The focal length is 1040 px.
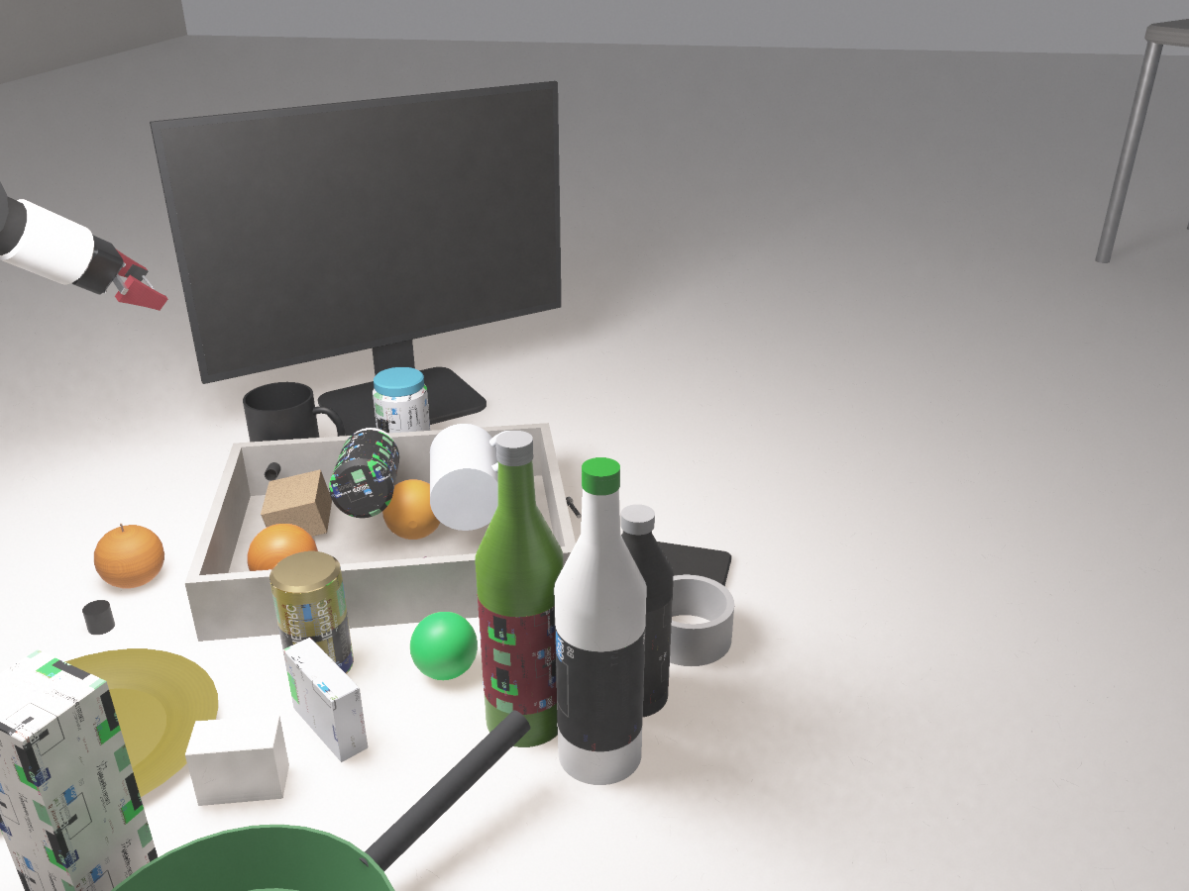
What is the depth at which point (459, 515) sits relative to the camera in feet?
3.881

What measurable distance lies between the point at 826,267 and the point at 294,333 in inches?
45.36

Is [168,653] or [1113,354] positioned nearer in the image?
[168,653]

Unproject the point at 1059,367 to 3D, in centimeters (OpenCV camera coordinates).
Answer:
(76.0, -12.7, 169.2)

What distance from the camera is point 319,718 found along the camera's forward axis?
0.940m

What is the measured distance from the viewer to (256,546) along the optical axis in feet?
3.666

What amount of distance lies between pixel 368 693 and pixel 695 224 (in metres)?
1.643

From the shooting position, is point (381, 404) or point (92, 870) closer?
point (92, 870)

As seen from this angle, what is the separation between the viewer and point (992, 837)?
2.825 feet

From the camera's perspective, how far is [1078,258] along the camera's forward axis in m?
2.179

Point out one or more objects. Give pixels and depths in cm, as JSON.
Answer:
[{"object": "monitor", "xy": [364, 231], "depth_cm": 142.1}, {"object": "jar", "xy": [365, 473], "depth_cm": 115.2}]

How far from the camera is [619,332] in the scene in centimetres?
182.5

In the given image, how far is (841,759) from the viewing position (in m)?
0.937

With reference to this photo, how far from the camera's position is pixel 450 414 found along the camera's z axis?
1.523 meters

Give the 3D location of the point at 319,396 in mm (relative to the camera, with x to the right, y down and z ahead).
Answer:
(-418, -75, 1574)

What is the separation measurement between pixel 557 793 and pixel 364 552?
0.435m

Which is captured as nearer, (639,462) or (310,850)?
(310,850)

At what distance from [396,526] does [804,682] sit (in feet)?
1.628
